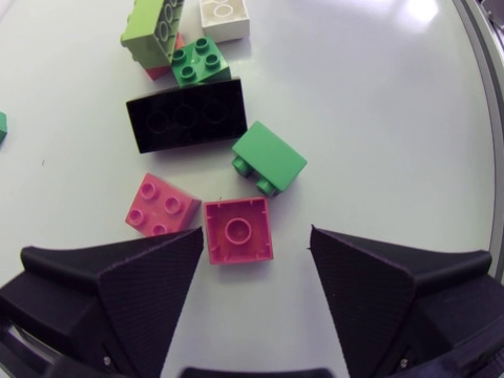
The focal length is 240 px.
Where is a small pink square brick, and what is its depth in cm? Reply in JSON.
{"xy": [237, 228], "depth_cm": 11.6}
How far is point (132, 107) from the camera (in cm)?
11.4
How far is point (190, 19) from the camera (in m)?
0.160
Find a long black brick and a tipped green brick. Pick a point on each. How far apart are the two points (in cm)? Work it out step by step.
Long black brick: pixel (187, 113), depth ≈ 12.0 cm
Tipped green brick: pixel (268, 158), depth ≈ 10.9 cm
Difference across the image ≈ 4.8 cm
Depth difference = 12.0 − 10.9 = 1.1 cm
Total distance = √(difference across the image² + depth difference²) = √(4.8² + 1.1²) = 4.9 cm
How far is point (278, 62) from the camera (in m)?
0.152
